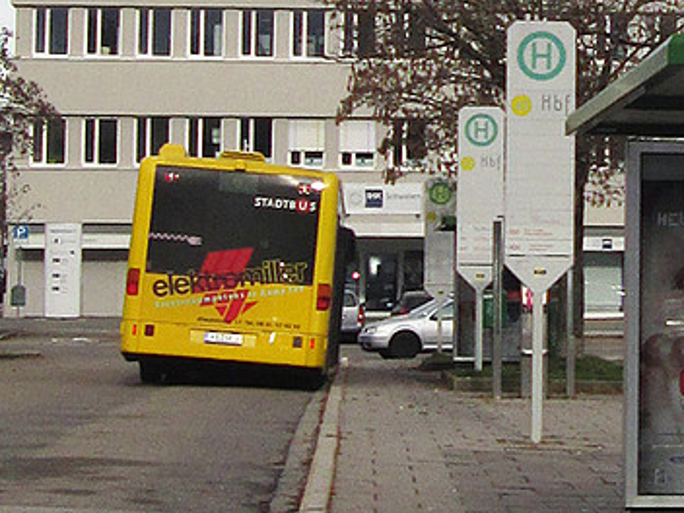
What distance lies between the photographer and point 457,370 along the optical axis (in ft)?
89.5

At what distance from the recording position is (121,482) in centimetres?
1239

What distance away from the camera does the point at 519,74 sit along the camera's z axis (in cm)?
1603

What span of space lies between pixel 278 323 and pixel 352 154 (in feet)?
123

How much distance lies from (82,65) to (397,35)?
35.6 m

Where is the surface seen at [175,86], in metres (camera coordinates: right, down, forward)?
(-5.61, -5.77, 60.08)

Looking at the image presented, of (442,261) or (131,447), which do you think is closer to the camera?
(131,447)

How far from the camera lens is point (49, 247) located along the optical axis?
60.9 meters

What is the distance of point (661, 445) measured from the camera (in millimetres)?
9771

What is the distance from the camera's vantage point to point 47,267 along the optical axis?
200 ft

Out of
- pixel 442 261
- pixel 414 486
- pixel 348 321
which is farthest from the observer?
pixel 348 321

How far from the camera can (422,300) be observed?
4510cm

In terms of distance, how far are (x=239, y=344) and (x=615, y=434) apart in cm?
736

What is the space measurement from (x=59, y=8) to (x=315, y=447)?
157 feet

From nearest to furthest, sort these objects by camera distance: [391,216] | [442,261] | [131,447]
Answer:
[131,447] → [442,261] → [391,216]

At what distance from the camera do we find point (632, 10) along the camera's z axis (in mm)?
25492

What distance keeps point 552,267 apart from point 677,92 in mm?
8456

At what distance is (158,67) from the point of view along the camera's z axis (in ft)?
197

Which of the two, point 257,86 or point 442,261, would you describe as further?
point 257,86

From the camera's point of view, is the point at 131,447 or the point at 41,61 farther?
the point at 41,61

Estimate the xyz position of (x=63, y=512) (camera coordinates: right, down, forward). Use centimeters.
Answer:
(-168, 154, 1075)

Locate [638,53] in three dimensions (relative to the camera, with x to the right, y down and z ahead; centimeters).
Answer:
(454, -312, 2668)

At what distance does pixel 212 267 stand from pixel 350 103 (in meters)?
4.44
